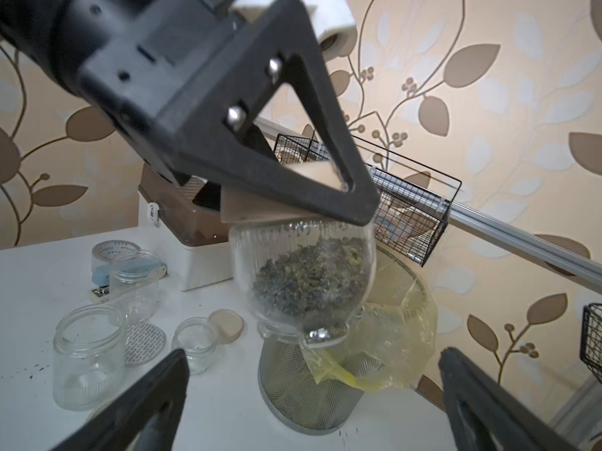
[request] How far in the gripper's pointing direction does the jar seen at (88, 343) lie beyond the fingertips, in cm? A rough figure will do. Reply in plain English.
[reply] The gripper's remaining advance to be level with the jar seen at (88, 343) is 18 centimetres.
[request] Do I correct left or right to get aligned with the jar seen at (88, 343)? Reply in plain English.
[reply] With respect to the fingers, the jar seen at (88, 343) is located on the left.
